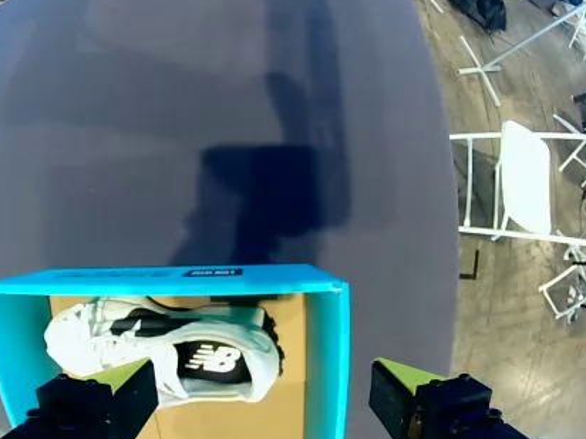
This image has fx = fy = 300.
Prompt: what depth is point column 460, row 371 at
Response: 125.2 centimetres

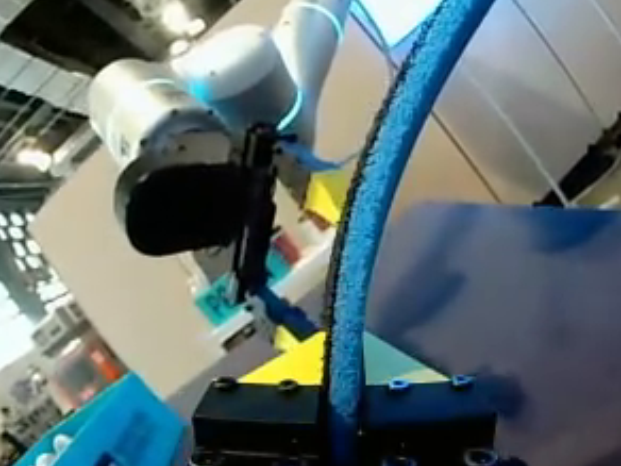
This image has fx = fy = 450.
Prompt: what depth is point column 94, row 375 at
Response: 389.1 centimetres

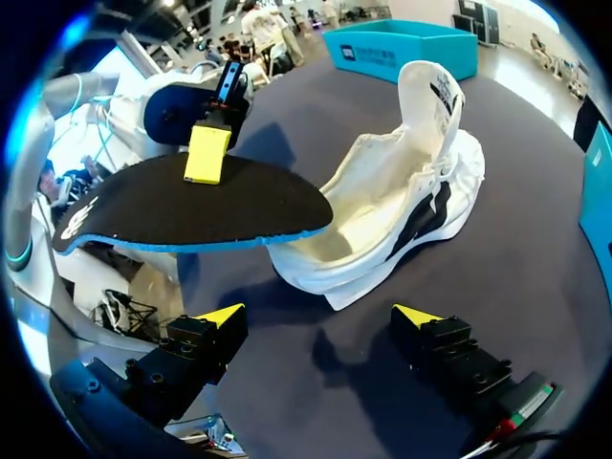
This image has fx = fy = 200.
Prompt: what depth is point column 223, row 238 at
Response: 7.7 centimetres

